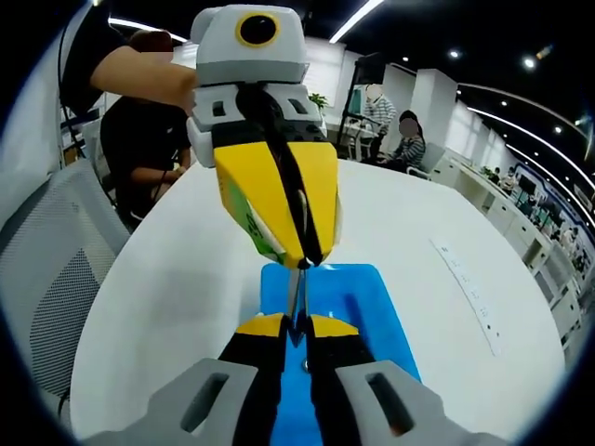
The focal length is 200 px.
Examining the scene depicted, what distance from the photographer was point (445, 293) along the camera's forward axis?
0.244 m

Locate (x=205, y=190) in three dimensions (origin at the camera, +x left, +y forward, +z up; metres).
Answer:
(0.194, 0.375, 0.078)

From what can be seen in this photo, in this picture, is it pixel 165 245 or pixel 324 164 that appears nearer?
pixel 324 164

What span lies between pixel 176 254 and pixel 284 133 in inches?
9.24

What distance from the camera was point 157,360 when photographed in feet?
0.390

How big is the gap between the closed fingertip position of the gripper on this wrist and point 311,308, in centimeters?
8.3

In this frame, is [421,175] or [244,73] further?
[421,175]

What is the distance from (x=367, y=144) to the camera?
2085 millimetres

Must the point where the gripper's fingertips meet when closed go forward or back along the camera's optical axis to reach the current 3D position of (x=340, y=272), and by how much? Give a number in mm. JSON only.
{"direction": "forward", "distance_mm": 73}

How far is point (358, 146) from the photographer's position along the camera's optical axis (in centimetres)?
200.6

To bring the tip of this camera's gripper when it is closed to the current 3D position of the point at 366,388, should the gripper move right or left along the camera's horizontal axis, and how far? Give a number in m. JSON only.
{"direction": "right", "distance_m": 0.018}

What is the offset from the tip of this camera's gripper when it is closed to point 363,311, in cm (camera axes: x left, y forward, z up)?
(-6.9, 7.1, -3.3)

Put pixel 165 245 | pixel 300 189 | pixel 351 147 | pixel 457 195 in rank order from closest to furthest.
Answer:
pixel 300 189 < pixel 165 245 < pixel 457 195 < pixel 351 147

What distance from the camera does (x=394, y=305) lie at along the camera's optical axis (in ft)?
0.731

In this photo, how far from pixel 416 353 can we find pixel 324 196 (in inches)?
8.94

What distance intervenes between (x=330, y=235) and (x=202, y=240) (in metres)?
0.251

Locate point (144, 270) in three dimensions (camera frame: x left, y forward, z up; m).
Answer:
(0.201, 0.194, -0.057)

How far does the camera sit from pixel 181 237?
257 millimetres

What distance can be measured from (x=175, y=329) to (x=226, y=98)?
20.9 cm

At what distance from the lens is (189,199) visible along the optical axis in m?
0.339

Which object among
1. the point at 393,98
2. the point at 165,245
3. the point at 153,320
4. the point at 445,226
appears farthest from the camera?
the point at 393,98

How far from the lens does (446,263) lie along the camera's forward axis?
30.6 centimetres

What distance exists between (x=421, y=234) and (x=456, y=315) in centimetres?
20.7

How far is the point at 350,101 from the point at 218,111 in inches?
74.36

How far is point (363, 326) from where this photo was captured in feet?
0.621

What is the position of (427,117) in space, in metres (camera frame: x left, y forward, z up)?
(-2.532, 2.810, 2.158)
